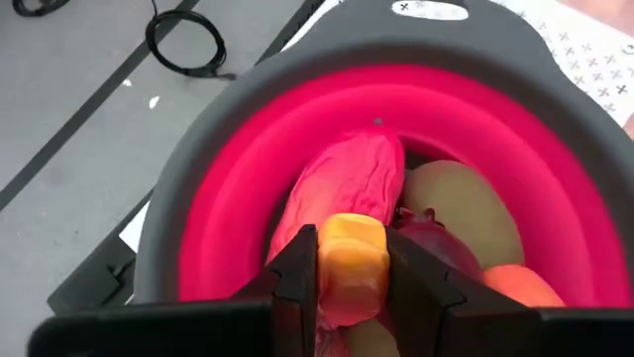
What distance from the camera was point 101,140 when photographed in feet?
4.607

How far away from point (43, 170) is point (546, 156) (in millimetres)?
1823

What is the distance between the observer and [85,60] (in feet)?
5.014

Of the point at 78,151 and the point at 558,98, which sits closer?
the point at 558,98

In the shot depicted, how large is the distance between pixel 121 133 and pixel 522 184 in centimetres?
159.5

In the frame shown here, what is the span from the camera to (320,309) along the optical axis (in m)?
0.094

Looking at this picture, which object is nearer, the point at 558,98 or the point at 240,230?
the point at 558,98

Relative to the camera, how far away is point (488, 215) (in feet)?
0.501

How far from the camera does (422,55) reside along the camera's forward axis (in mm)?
145

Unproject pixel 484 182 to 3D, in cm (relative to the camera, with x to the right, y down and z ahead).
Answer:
(8.5, 0.1, 16.4)

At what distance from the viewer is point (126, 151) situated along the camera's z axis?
1.376 metres

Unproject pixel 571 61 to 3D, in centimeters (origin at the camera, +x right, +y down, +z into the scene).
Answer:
(17.2, -8.2, 21.6)

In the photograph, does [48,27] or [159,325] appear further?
[48,27]

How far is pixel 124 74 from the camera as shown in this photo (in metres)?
1.477

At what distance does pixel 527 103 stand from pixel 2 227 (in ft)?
6.199

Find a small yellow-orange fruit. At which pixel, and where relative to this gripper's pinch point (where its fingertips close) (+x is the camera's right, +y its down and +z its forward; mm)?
(351, 260), offset (-1, 3, -21)

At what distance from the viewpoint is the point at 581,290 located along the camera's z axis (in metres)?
0.135

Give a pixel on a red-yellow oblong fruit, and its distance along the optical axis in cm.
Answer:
(341, 183), 15.1 cm

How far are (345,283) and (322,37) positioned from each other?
10.9cm
